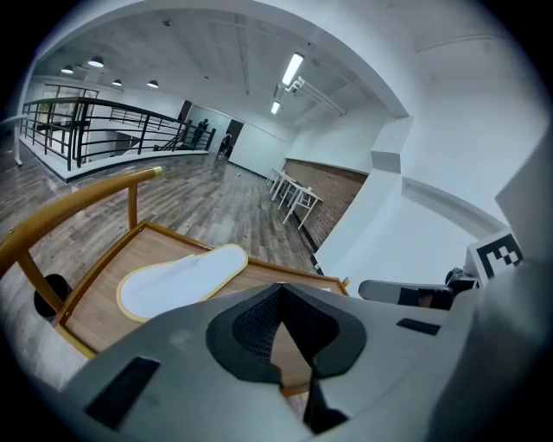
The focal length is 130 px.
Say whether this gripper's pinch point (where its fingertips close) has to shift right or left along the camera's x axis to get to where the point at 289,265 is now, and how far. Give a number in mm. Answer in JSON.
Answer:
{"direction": "right", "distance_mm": 111}

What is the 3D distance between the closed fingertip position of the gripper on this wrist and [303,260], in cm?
171.9

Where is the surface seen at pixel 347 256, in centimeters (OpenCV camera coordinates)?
(74.1, 39.4, 131.5)

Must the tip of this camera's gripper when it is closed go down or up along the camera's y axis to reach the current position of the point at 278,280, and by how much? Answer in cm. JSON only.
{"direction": "down", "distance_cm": 10.8}

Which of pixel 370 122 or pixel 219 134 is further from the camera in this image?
pixel 219 134

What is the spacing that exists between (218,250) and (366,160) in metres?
2.075

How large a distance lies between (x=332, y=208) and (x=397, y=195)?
3.534 feet

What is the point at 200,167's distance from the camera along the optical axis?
308.6 centimetres

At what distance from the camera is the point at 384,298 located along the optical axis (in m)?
0.108

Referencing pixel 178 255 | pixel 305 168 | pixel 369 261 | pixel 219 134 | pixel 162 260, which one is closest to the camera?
pixel 162 260

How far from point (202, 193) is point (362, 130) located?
2.883m

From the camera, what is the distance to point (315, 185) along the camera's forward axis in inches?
111.24

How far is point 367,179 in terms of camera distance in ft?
4.522

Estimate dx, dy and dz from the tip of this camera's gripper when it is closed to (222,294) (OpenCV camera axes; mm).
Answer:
(-121, 93, 117)

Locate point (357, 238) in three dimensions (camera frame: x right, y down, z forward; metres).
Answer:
(0.829, 0.192, 1.283)

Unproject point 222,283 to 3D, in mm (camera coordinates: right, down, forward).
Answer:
(-116, 127, 238)

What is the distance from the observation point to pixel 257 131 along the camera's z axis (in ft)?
15.106

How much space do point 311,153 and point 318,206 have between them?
1810 millimetres

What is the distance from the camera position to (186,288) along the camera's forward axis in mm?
181

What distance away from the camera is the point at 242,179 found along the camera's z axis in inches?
160.45

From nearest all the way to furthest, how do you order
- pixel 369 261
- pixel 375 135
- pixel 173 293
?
pixel 173 293
pixel 369 261
pixel 375 135

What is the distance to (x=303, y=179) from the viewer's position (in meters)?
3.464

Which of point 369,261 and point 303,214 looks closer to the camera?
point 369,261

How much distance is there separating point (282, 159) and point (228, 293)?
5.877 m

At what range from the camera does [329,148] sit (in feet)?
8.388

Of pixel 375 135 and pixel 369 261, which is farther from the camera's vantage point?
pixel 375 135

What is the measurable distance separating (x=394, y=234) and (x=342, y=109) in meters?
2.973
